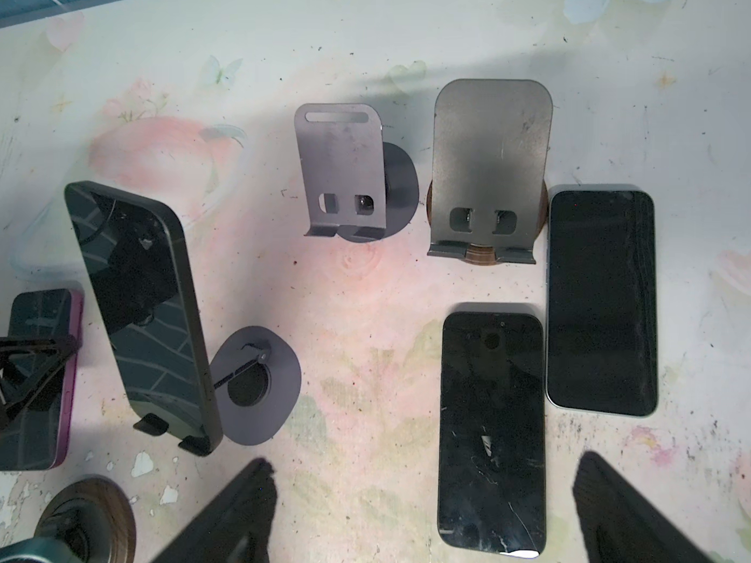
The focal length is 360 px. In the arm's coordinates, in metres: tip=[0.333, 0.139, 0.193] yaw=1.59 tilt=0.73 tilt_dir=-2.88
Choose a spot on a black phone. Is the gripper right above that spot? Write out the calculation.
Black phone: at (491, 431)
Spot straight below the gripper: (466, 401)
Offset right in the picture ≈ 0.017 m
Offset up in the picture ≈ -0.018 m
Picture right, in the arm's axes = (cos(yaw), sin(yaw)) = (cos(1.59), sin(1.59)) = (-0.019, 1.000)
Picture up, in the arm's axes = (-sin(yaw), cos(yaw)) = (-1.000, -0.019)
Move = offset right × picture right + offset up × picture up = 0.017 × (-0.019, 1.000) + (-0.018) × (-1.000, -0.019) = (0.018, 0.017) m
New position = tip + move = (0.333, 0.139) + (0.018, 0.017) = (0.351, 0.156) m
Length of the move = √(0.018² + 0.017²) = 0.025 m
Lined up (within 0.02 m)? 0.025 ≥ 0.02, so no
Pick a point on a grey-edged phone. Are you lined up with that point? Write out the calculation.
Grey-edged phone: at (600, 299)
Spot straight below the gripper: (466, 401)
Offset right in the picture ≈ 0.097 m
Offset up in the picture ≈ 0.065 m
Picture right, in the arm's axes = (cos(yaw), sin(yaw)) = (cos(1.59), sin(1.59)) = (-0.019, 1.000)
Picture up, in the arm's axes = (-sin(yaw), cos(yaw)) = (-1.000, -0.019)
Move = offset right × picture right + offset up × picture up = 0.097 × (-0.019, 1.000) + 0.065 × (-1.000, -0.019) = (-0.067, 0.096) m
New position = tip + move = (0.333, 0.139) + (-0.067, 0.096) = (0.266, 0.235) m
Length of the move = √((-0.067)² + 0.096²) = 0.117 m
Lined up (within 0.02 m)? 0.117 ≥ 0.02, so no
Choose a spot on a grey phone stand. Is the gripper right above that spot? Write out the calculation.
Grey phone stand: at (256, 384)
Spot straight below the gripper: (466, 401)
Offset right in the picture ≈ -0.166 m
Offset up in the picture ≈ 0.010 m
Picture right, in the arm's axes = (cos(yaw), sin(yaw)) = (cos(1.59), sin(1.59)) = (-0.019, 1.000)
Picture up, in the arm's axes = (-sin(yaw), cos(yaw)) = (-1.000, -0.019)
Move = offset right × picture right + offset up × picture up = -0.166 × (-0.019, 1.000) + 0.010 × (-1.000, -0.019) = (-0.007, -0.166) m
New position = tip + move = (0.333, 0.139) + (-0.007, -0.166) = (0.326, -0.027) m
Length of the move = √((-0.007)² + (-0.166)²) = 0.166 m
Lined up (within 0.02 m)? 0.166 ≥ 0.02, so no
